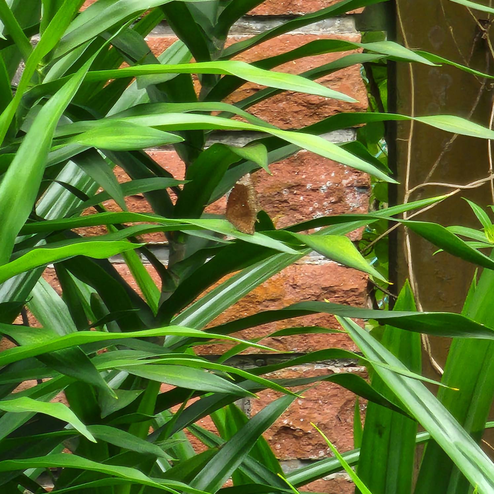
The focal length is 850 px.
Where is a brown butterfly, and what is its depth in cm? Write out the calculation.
Pixel: (243, 205)
Edge pixels: (243, 177), (243, 232)
Size in the image = 232 − 177 = 55 px
Actual size ≈ 3.7 cm
Distance = focal length × actual size / size in the image = 850 × 3.7 / 55 = 57.2 cm
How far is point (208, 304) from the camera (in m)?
0.694
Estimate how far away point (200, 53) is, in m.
0.641
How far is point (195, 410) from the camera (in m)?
0.650
